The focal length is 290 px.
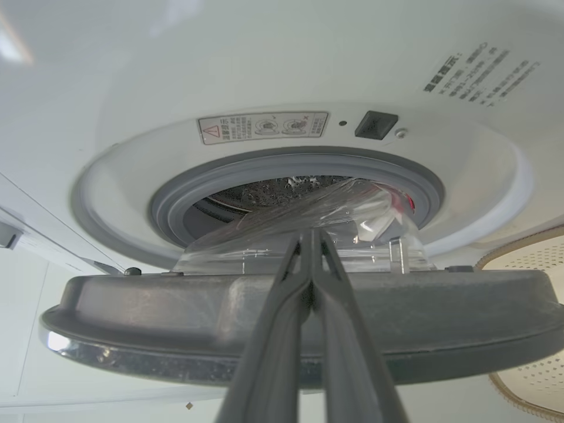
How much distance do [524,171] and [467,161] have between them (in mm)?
47

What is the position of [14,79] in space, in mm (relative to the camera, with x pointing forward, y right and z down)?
(152, -133, -66)

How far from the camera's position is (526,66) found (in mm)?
137

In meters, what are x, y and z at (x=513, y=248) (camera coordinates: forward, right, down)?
(0.383, 0.322, 0.051)

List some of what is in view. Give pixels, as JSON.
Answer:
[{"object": "grey seal", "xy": [289, 167]}]

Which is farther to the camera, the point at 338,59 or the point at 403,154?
the point at 403,154

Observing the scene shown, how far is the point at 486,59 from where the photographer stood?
13.6 centimetres

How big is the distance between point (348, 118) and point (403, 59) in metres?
0.05

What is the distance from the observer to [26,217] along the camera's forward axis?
11.33 inches

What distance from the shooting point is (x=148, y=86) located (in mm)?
158

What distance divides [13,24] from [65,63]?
22mm

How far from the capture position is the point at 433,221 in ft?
1.11

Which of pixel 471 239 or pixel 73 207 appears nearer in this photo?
pixel 73 207

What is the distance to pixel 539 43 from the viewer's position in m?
0.13

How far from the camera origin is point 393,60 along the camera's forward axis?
0.459 feet

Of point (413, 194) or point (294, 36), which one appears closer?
point (294, 36)

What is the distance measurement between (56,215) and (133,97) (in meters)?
0.19

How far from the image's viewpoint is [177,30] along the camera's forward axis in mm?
130
